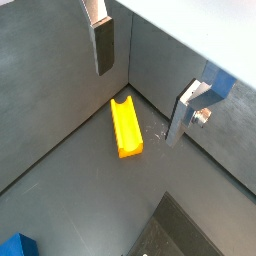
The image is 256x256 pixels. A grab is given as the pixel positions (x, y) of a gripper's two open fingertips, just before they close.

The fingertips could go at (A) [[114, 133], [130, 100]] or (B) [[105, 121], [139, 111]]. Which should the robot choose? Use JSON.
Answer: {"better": "B", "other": "finger_hits_object"}

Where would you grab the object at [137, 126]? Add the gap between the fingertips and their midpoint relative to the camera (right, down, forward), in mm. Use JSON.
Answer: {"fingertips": [[109, 131], [140, 124]], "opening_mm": 68, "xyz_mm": [1, -2, 344]}

